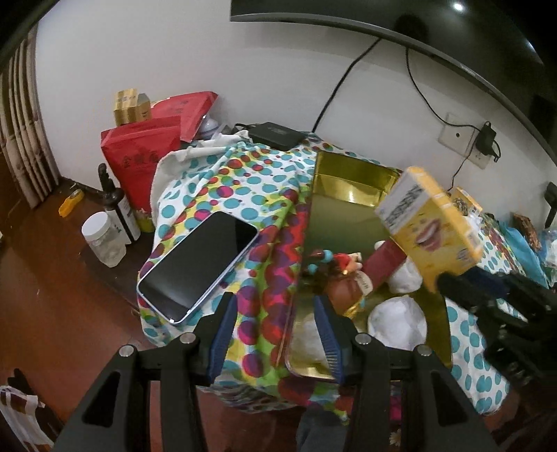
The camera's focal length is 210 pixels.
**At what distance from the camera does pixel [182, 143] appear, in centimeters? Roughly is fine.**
That's 43 cm.

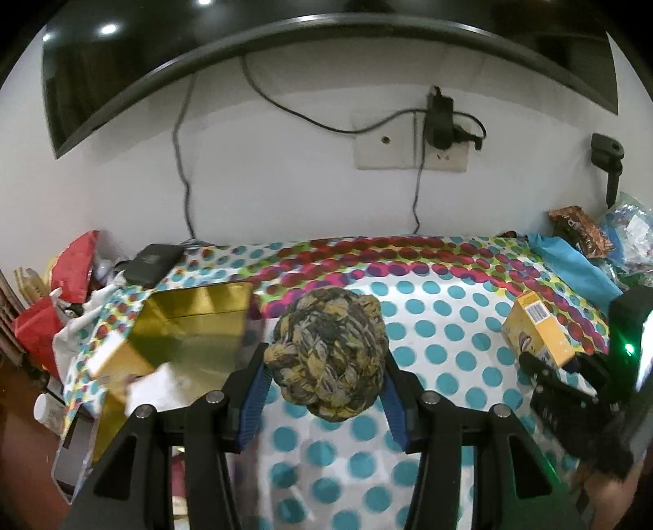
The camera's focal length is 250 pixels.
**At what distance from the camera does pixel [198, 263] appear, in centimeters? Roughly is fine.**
That's 41 cm.

